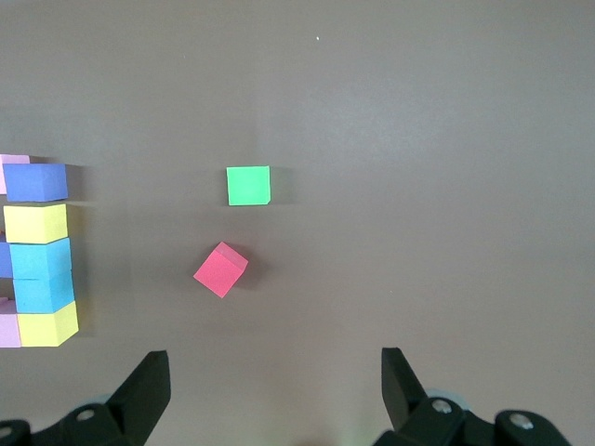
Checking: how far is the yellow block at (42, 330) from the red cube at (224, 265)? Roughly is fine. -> approx. 13 inches
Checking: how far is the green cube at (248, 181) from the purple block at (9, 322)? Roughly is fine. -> approx. 18 inches
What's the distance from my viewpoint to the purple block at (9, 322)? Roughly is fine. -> approx. 23 inches
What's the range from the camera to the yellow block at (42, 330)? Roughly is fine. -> approx. 24 inches
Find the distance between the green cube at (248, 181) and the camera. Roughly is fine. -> approx. 22 inches
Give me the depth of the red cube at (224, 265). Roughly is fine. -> approx. 23 inches
